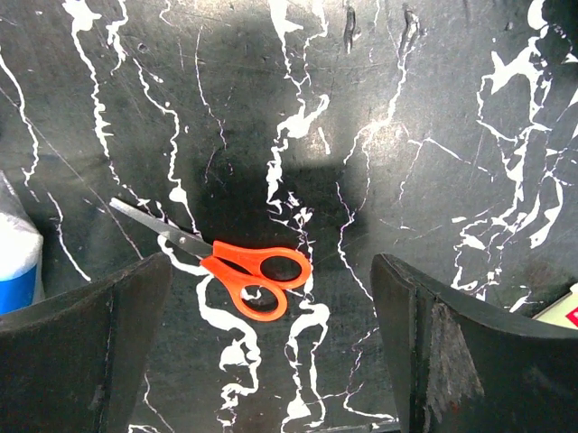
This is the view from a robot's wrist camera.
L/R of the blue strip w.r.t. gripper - left
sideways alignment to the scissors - 1.0 cm left
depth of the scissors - 16.2 cm
